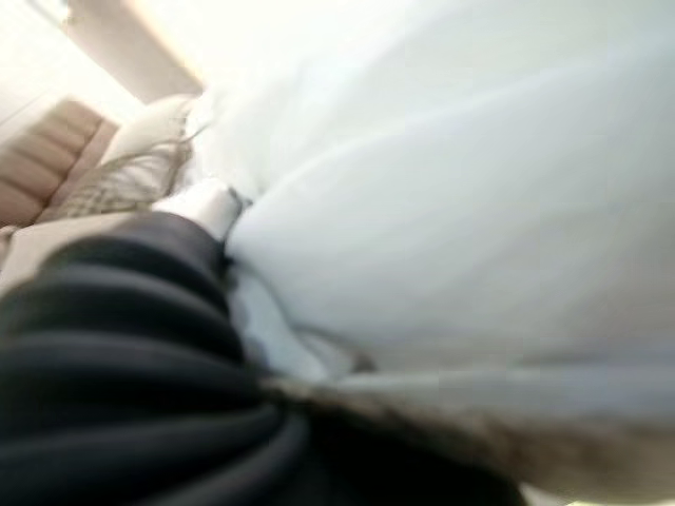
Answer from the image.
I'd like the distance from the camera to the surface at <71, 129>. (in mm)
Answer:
Approximately 1562 millimeters.
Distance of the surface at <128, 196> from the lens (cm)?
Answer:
Approximately 94.8 centimeters.
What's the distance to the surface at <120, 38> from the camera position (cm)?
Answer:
Approximately 228.4 centimeters.
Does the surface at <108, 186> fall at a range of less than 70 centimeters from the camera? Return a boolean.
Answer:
False
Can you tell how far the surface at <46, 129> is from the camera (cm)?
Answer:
Approximately 143.3 centimeters.
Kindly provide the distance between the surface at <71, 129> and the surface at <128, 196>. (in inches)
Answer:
Approximately 36.5 inches.
